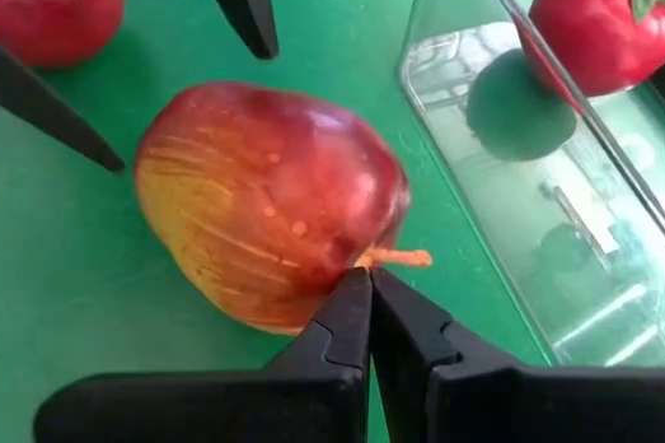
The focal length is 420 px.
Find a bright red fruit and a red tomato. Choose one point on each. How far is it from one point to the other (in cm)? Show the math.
Bright red fruit: pixel (272, 190), depth ≈ 10.0 cm
Red tomato: pixel (612, 42), depth ≈ 17.6 cm
Gap across the image ≈ 15.0 cm
Depth gap = 17.6 − 10.0 = 7.6 cm
Total distance = √(gap across the image² + depth gap²) = √(15.0² + 7.6²) = 16.8 cm
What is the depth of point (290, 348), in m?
0.064
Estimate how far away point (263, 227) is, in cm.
9.9
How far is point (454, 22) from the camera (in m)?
0.236
